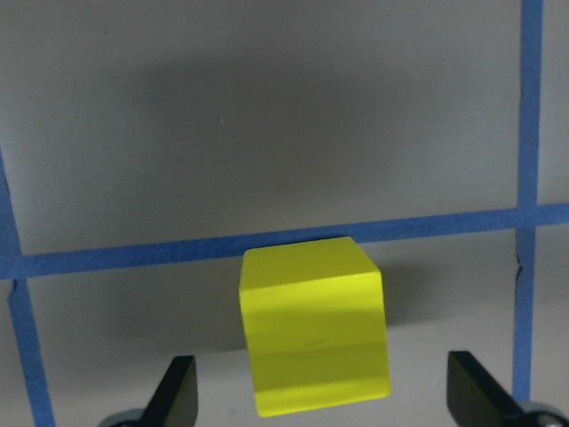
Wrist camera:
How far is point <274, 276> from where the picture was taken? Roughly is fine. Around 153mm.
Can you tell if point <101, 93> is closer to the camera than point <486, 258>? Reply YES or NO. YES.
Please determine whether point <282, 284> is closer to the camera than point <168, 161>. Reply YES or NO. YES.
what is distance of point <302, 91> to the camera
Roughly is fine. Around 179mm.
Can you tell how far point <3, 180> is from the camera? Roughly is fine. Around 176mm.
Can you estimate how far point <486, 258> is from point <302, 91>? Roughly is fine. Around 118mm.
